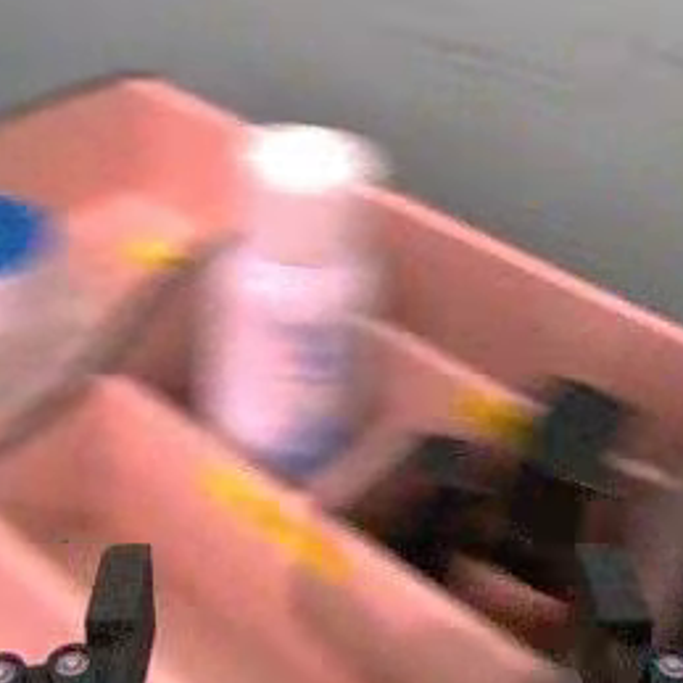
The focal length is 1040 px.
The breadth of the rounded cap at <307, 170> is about three centimetres.
